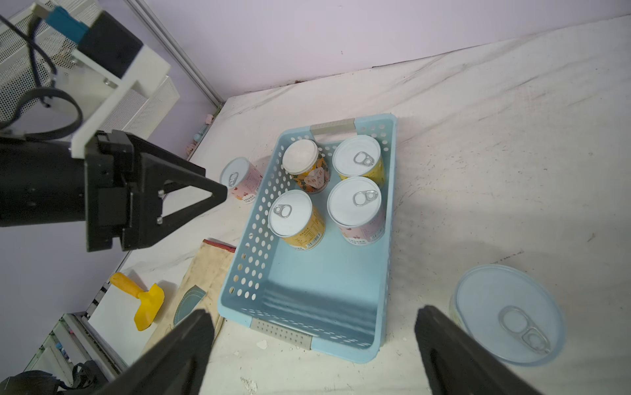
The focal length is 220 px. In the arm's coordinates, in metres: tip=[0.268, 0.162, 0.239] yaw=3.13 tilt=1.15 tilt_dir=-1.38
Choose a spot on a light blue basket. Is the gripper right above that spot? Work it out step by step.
Light blue basket: at (312, 297)
Where the gripper would land: (375, 347)
Error right in the picture ≈ -0.098 m
Error up in the picture ≈ 0.066 m
Picture right, in the arm's axes = (cos(yaw), sin(yaw)) = (cos(3.13), sin(3.13)) = (-1.000, 0.012)
Picture up, in the arm's axes = (-sin(yaw), cos(yaw)) = (-0.012, -1.000)
Move = error right × picture right + error up × picture up = -0.098 × (-1.000, 0.012) + 0.066 × (-0.012, -1.000) = (0.097, -0.067) m
Target = tip + move = (0.268, 0.162) + (0.097, -0.067) = (0.365, 0.095) m
Distance to move = √(0.097² + (-0.067)²) = 0.118 m
Lined up (within 0.02 m)? 0.118 ≥ 0.02, so no
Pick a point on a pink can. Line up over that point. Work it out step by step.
Pink can: at (240, 177)
Where the gripper would land: (375, 347)
Error right in the picture ≈ -0.228 m
Error up in the picture ≈ 0.271 m
Picture right, in the arm's axes = (cos(yaw), sin(yaw)) = (cos(3.13), sin(3.13)) = (-1.000, 0.012)
Picture up, in the arm's axes = (-sin(yaw), cos(yaw)) = (-0.012, -1.000)
Move = error right × picture right + error up × picture up = -0.228 × (-1.000, 0.012) + 0.271 × (-0.012, -1.000) = (0.225, -0.274) m
Target = tip + move = (0.268, 0.162) + (0.225, -0.274) = (0.493, -0.112) m
Distance to move = √(0.225² + (-0.274)²) = 0.355 m
Lined up before the move (within 0.02 m)? 0.355 ≥ 0.02, so no
